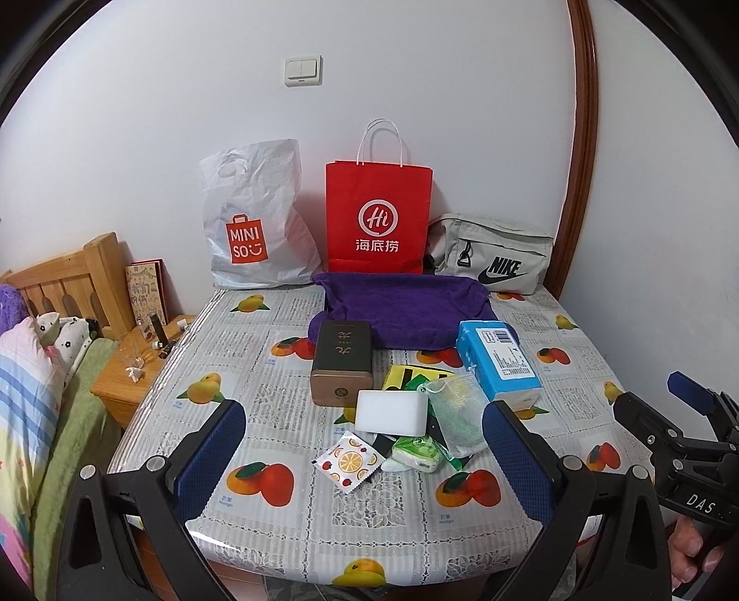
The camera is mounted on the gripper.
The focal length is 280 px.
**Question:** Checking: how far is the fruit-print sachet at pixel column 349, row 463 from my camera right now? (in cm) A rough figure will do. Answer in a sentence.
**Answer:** The distance between the lens and the fruit-print sachet at pixel column 349, row 463 is 30cm.

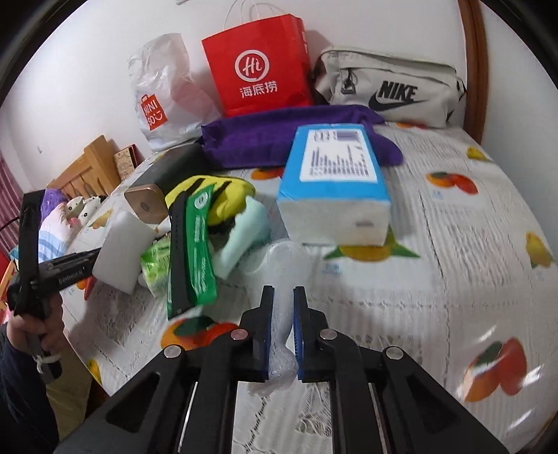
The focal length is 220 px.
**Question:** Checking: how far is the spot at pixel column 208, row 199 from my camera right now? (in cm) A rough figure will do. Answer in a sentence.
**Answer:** The distance between the lens and the spot at pixel column 208, row 199 is 19cm.

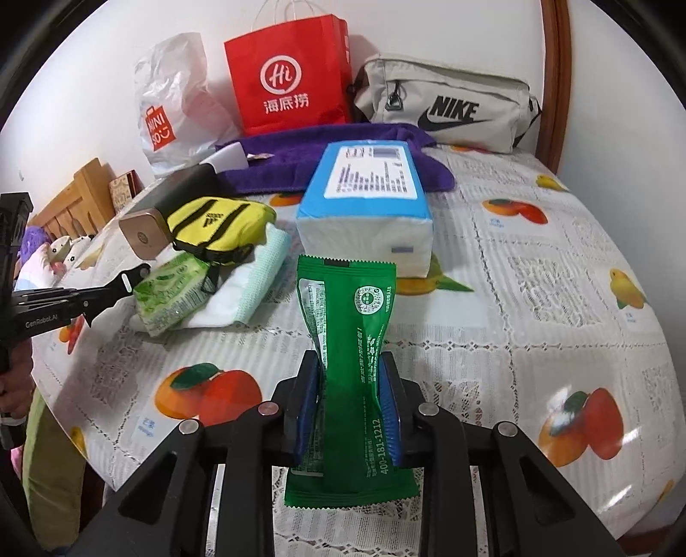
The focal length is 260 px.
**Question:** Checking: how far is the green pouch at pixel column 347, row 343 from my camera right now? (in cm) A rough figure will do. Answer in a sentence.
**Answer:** The distance between the lens and the green pouch at pixel column 347, row 343 is 12cm.

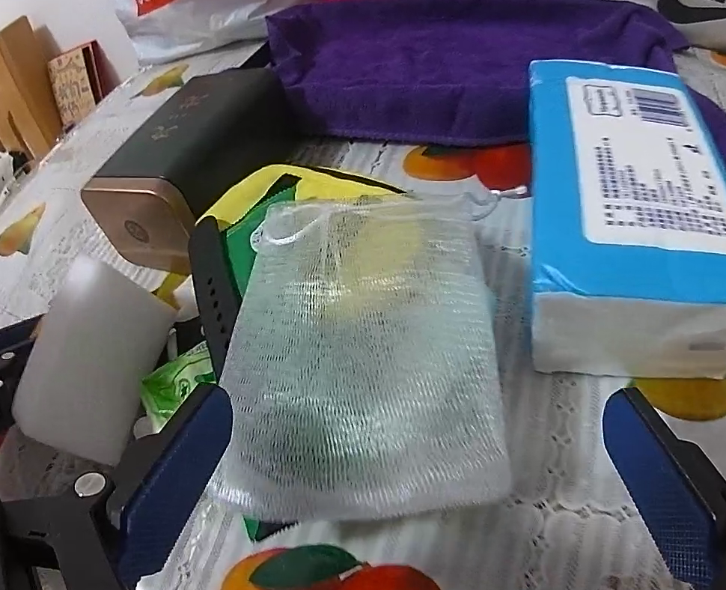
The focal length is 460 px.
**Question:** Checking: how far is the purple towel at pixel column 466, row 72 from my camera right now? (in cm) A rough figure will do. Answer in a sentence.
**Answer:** The distance between the lens and the purple towel at pixel column 466, row 72 is 32cm.

